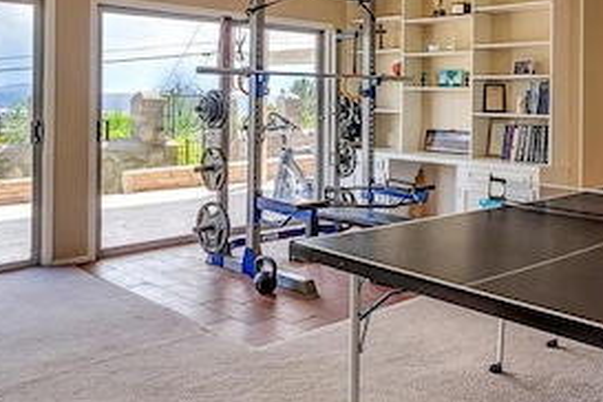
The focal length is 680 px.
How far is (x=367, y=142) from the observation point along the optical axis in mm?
5531

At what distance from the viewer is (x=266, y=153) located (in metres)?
6.67

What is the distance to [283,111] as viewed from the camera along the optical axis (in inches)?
262

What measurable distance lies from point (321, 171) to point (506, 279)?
5085 mm

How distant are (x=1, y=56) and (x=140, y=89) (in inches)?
42.1

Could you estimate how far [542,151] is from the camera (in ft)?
17.6

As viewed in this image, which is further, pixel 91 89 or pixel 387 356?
pixel 91 89

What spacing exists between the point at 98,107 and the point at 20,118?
553mm

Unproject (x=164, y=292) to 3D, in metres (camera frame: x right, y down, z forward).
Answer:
(-0.87, 0.57, 4.66)

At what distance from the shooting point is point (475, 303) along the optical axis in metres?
1.91

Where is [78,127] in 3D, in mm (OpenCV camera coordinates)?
(-1689, -595, 5364)

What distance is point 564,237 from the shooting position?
8.63 ft

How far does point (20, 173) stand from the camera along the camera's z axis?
207 inches

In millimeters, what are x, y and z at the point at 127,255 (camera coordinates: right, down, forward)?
(-1369, 396, 5719)

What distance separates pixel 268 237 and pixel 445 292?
322cm

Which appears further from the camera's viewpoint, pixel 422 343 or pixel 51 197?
pixel 51 197

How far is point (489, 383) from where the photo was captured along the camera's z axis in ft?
10.3

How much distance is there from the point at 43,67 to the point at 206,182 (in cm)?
148

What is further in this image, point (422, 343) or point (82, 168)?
point (82, 168)

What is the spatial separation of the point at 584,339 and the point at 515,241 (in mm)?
950

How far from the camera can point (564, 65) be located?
17.2 ft
